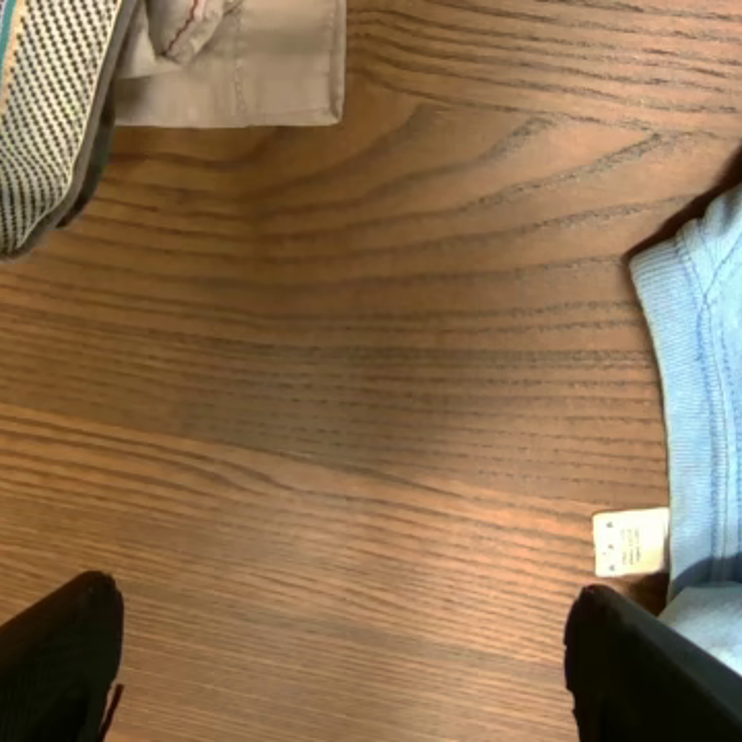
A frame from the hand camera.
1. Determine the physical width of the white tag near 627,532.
1.0 inches
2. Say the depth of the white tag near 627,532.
9.0 inches
